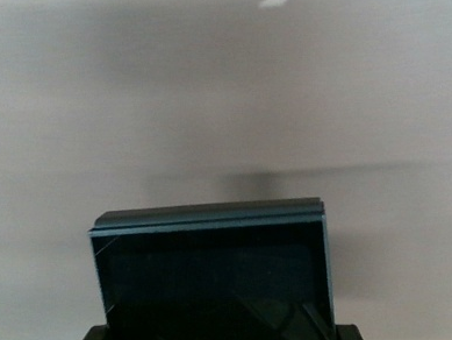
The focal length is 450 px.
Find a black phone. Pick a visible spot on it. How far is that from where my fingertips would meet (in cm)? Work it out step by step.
Where the fingertips would meet: at (225, 339), depth ≈ 16.4 cm
Black phone: at (217, 290), depth ≈ 12.6 cm
Ahead = object depth - fingertip depth = 12.6 - 16.4 = -3.8 cm
Right of the fingertips ≈ 0.0 cm
Down from the fingertips ≈ -2.7 cm
Distance = √(ahead² + right² + down²) = √((-3.8)² + 0.0² + (-2.7)²) = 4.7 cm
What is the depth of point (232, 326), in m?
0.129
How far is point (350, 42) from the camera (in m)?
0.157
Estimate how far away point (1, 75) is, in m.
0.178
